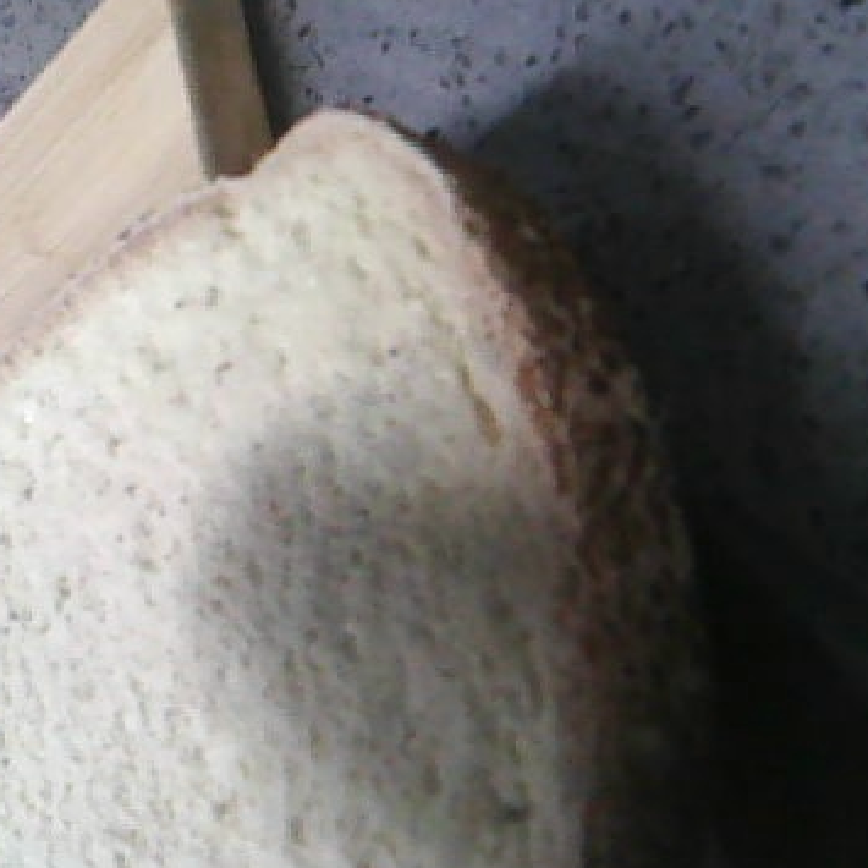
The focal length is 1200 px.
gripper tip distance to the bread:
1.4 centimetres.
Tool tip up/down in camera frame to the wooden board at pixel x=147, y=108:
Up.
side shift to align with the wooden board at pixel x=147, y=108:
Left: 3.1 centimetres.
